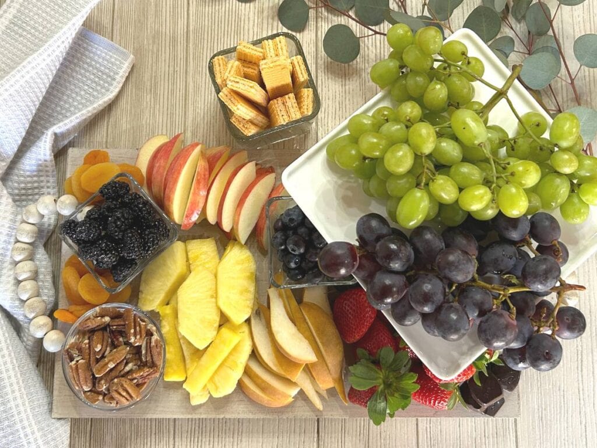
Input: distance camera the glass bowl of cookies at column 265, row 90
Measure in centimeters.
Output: 73.1
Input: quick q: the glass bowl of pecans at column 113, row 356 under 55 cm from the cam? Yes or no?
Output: No.
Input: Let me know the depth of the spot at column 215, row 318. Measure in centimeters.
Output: 71.5
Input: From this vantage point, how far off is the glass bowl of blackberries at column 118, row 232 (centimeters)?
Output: 67.9
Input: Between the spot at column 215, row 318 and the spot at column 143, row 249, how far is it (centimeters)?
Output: 9.5
